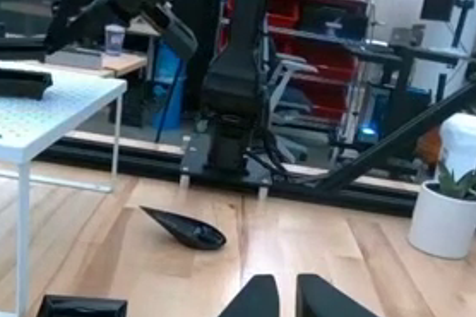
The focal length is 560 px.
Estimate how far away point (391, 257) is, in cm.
63.9
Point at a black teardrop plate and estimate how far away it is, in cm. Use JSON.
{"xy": [197, 235], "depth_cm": 58.2}
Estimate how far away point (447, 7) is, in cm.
319.3
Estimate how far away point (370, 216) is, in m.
0.756
